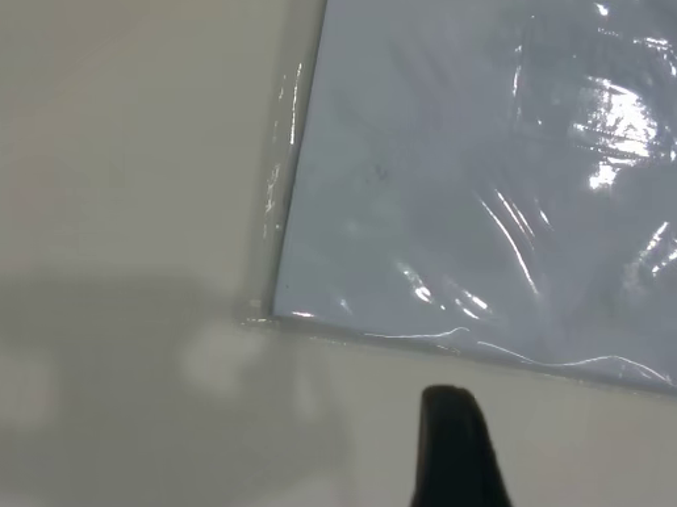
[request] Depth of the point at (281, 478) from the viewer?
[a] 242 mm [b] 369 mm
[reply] b
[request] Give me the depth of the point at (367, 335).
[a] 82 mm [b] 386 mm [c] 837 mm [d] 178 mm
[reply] b
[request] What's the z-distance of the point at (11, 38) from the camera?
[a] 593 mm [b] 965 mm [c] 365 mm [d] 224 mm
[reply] c
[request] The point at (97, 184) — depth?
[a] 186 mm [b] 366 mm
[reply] b
